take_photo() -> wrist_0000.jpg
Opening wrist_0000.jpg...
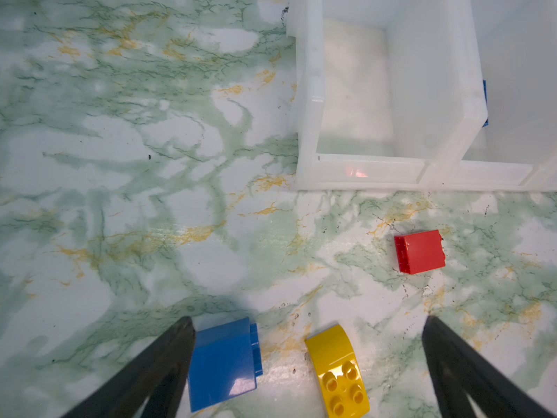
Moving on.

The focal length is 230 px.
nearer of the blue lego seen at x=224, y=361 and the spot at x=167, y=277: The blue lego seen at x=224, y=361
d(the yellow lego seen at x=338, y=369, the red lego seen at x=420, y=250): 11.4 cm
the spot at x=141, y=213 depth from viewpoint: 19.0 cm
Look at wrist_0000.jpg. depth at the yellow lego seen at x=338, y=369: 17.7 cm
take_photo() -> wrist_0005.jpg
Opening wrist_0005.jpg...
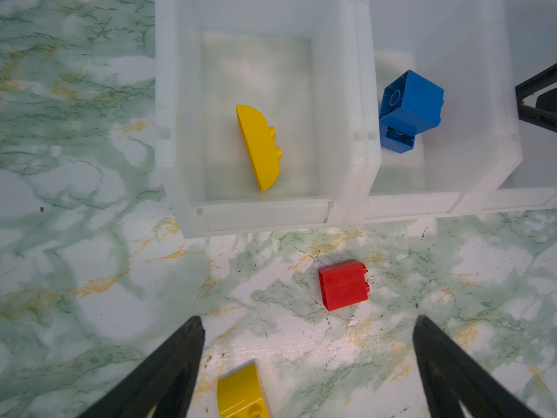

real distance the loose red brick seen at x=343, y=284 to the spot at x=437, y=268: 11.3 cm
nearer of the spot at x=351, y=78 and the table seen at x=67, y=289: The spot at x=351, y=78
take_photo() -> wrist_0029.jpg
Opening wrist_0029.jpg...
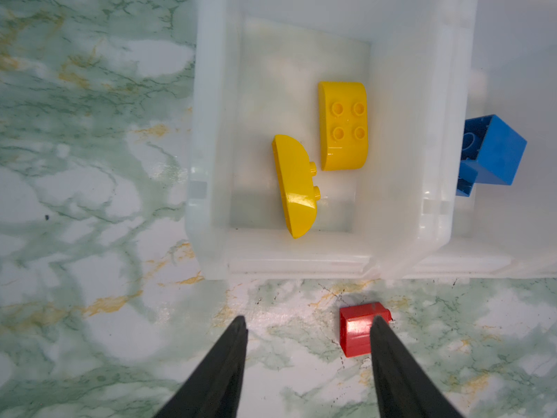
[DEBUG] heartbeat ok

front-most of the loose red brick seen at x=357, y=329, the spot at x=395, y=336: The spot at x=395, y=336
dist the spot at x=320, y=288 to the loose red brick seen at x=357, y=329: 4.2 cm
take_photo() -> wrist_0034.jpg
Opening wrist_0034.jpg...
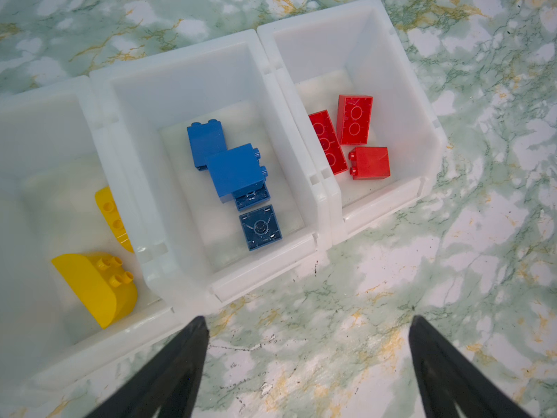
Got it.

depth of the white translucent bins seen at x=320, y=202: 17.2 cm
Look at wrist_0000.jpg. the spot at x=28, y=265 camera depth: 17.9 cm
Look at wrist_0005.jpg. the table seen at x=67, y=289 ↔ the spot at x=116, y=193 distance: 7.3 cm
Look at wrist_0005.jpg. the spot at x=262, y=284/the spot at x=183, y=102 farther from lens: The spot at x=262, y=284
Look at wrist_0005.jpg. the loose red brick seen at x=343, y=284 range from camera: 20.5 cm
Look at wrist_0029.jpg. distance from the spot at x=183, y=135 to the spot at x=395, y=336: 17.0 cm
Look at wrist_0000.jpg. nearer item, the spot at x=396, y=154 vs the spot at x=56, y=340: The spot at x=56, y=340
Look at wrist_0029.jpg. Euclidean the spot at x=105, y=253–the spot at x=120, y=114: 9.0 cm
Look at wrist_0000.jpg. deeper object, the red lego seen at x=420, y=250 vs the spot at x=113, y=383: The red lego seen at x=420, y=250
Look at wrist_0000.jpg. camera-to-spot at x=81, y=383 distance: 17.7 cm
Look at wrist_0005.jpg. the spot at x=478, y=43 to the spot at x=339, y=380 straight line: 29.7 cm
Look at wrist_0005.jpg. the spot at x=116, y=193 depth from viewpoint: 20.4 cm
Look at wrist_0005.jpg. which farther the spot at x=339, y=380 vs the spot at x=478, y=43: The spot at x=339, y=380
